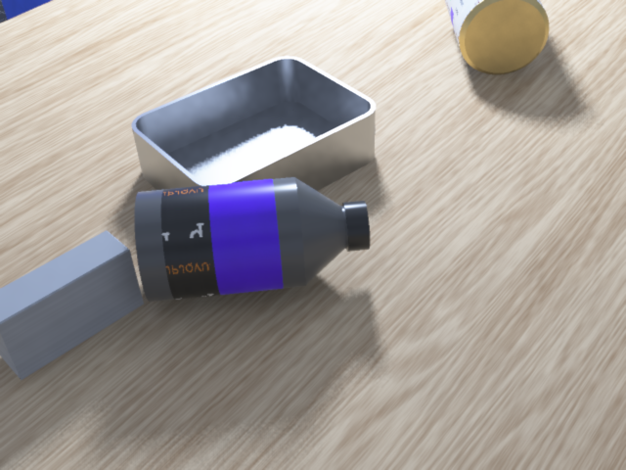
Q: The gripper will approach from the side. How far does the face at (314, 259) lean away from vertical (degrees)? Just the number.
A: 2
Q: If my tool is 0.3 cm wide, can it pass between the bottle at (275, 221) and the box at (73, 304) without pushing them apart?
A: Yes.
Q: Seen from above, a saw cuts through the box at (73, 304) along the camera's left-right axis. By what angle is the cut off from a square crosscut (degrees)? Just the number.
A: 48
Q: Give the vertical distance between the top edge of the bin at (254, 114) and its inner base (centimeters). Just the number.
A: 4.0
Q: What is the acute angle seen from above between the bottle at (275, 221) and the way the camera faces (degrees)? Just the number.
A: 86
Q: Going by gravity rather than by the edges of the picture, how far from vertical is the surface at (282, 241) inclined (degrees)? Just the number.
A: 33
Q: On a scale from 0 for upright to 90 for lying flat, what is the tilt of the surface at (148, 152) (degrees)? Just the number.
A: 0
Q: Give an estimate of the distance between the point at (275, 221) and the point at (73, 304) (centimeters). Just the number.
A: 12.2
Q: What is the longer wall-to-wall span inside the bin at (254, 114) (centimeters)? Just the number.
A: 14.5
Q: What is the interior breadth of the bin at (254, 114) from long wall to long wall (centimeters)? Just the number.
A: 10.6
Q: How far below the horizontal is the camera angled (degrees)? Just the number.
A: 41
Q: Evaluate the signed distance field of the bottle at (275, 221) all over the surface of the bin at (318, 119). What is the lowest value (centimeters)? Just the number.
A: 0.7
